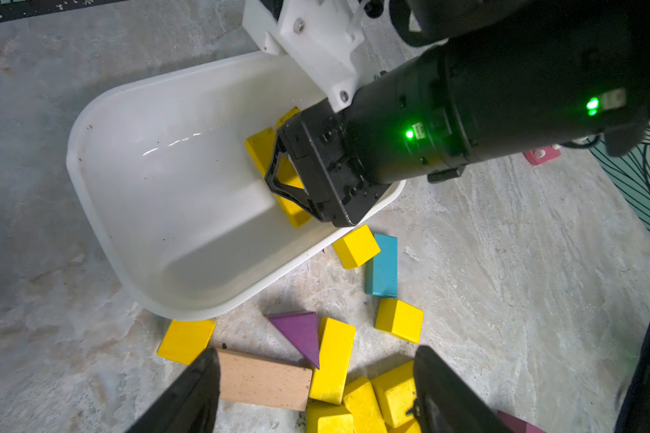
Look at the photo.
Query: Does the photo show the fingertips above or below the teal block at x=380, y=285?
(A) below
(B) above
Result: A
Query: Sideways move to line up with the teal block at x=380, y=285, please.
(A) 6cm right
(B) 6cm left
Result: A
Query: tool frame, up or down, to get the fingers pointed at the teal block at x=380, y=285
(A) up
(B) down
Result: B
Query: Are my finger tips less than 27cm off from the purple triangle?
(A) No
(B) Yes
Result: B
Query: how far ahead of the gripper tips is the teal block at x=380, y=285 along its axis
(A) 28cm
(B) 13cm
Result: B
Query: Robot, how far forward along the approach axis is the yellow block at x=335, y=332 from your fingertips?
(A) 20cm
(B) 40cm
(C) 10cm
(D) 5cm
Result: C
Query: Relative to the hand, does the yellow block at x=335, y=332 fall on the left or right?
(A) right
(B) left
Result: A
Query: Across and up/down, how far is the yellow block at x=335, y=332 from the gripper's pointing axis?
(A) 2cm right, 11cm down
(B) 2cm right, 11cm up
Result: A
